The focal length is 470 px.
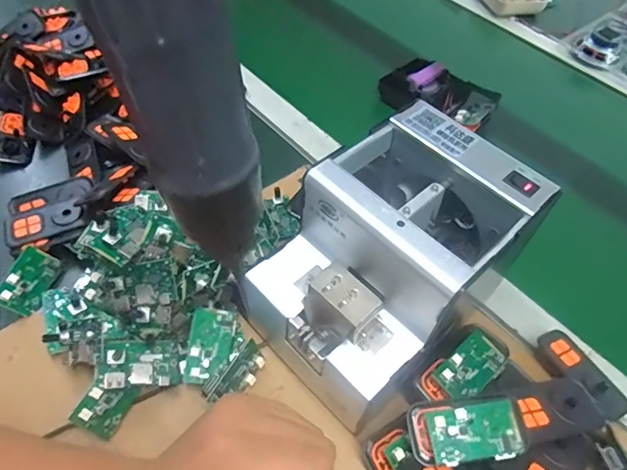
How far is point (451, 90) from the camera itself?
596 millimetres

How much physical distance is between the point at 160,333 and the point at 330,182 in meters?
0.175

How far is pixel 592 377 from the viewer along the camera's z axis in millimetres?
361

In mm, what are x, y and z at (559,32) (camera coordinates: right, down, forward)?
(393, -324, 742)

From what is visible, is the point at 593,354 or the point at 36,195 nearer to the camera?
the point at 593,354

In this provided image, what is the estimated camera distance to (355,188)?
295 mm

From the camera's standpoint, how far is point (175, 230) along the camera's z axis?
1.186 ft

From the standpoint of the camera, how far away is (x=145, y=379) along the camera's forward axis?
13.46 inches

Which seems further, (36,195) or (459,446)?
(36,195)

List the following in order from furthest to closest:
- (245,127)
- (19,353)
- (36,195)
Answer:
(36,195)
(19,353)
(245,127)

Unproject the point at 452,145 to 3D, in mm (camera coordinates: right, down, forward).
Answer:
(97, -63, 326)

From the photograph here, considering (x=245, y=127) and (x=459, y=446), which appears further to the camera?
(x=459, y=446)

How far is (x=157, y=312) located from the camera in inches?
13.93

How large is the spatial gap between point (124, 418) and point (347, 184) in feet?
0.753

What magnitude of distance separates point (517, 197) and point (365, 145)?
0.108m

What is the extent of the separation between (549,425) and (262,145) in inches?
17.96

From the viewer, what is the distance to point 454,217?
13.70 inches

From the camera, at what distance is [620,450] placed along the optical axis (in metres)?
0.318

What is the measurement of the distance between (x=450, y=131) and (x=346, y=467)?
0.811 feet

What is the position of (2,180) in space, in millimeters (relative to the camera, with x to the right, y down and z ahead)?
(-327, -57, 504)

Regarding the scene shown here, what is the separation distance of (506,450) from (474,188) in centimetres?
17.2

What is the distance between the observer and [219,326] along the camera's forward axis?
367 mm

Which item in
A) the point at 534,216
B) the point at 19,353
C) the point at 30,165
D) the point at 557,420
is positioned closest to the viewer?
the point at 534,216
